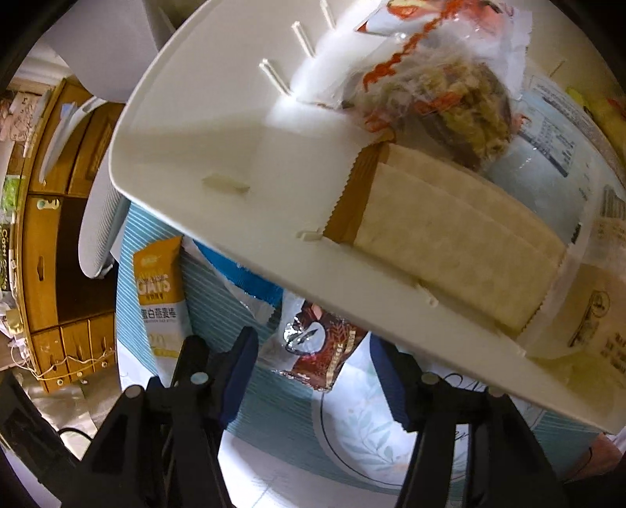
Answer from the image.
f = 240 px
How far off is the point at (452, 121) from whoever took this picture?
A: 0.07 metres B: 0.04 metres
A
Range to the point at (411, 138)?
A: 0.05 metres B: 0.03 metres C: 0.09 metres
C
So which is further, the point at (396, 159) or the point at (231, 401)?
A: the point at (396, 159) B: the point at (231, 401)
A
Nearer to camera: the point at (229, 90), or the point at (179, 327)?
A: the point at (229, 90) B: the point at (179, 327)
A
